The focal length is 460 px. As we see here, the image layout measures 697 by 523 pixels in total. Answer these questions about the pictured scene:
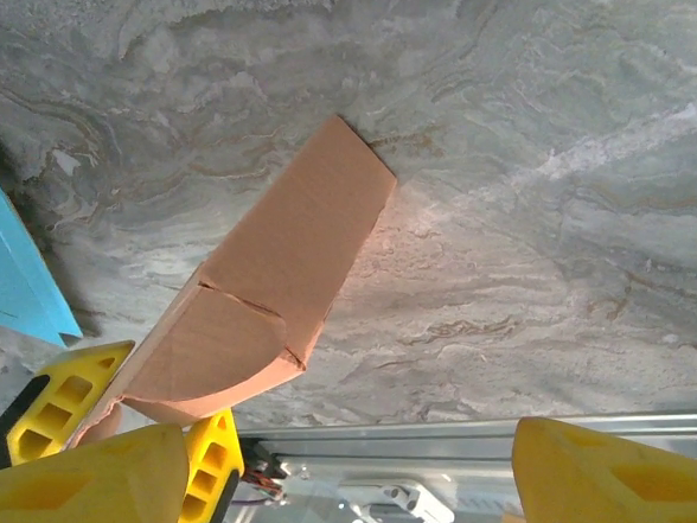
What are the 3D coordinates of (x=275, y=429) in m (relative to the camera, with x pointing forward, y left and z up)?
(0.464, 0.074, -0.170)

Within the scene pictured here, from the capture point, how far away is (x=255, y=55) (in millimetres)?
195

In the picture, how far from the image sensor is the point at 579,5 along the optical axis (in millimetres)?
142

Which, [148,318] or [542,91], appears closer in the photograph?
[542,91]

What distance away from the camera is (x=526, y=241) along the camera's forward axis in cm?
20.5

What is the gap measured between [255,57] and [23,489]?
0.578ft

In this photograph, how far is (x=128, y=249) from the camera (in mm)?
342

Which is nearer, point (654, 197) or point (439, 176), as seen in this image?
point (654, 197)

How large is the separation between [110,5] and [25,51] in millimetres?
78

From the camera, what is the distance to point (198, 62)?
0.209 metres

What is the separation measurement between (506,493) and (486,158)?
29.8 centimetres

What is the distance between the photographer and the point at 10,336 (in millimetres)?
610

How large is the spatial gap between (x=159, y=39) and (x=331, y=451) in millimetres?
378

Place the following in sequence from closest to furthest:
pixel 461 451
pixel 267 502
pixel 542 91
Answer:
pixel 542 91
pixel 461 451
pixel 267 502

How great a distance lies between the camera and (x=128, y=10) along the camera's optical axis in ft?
0.671

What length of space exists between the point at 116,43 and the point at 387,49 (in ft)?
0.444

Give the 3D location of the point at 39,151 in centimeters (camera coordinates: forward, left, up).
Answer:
(30.1, 20.3, 7.3)

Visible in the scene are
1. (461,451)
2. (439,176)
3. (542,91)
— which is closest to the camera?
(542,91)

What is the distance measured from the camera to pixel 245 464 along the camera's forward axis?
0.531 metres

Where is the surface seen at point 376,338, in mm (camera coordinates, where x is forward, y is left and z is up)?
(295, -18, -49)

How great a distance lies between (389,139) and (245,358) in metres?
0.112

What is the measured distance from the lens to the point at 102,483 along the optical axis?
2.64 inches

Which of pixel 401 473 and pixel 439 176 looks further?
pixel 401 473
